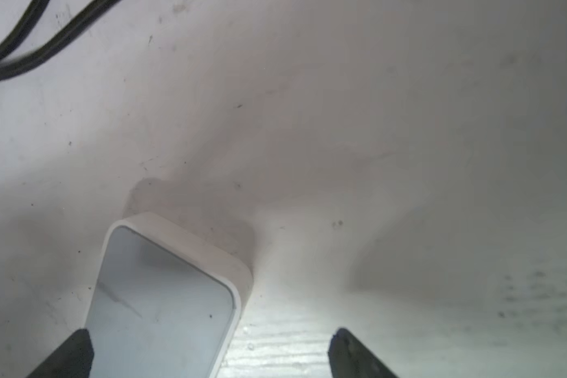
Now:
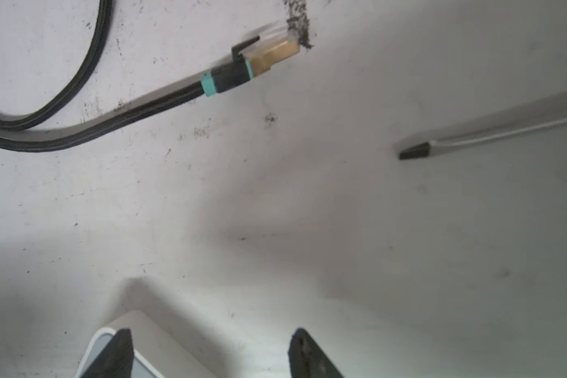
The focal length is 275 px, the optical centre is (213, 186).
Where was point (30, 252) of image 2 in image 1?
[30, 184]
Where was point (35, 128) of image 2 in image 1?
[11, 56]
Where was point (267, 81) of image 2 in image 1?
out of view
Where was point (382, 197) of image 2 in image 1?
[377, 19]
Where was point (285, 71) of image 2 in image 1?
out of view
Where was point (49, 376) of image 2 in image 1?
[70, 297]
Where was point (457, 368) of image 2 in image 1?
[469, 172]
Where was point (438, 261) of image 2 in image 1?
[442, 69]
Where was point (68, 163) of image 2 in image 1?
[50, 83]
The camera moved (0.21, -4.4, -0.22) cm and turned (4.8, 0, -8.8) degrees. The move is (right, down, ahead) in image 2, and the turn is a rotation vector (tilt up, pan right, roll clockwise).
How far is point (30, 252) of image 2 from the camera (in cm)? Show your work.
Same point in image 1: (30, 184)
Lens distortion: small
Without the rotation = (30, 184) rotated by (-4.8, 0, 8.8) degrees = (31, 179)
Shift in y = 179 - 252 = -73 px
Pixels from centre = 179 - 186 = -7 px
Depth = (focal length · move down - pixels from centre · move ahead) / shift = (275 · (-4.4) - (-7) · (-0.22)) / (-73) = (-1210 - 1.54) / (-73) = -1211.54 / (-73) = 16.6 cm
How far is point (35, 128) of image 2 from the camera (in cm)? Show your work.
Same point in image 1: (11, 56)
Lens distortion: small, but non-square pixels can throw off triangulation
Depth ≈ 17.9 cm
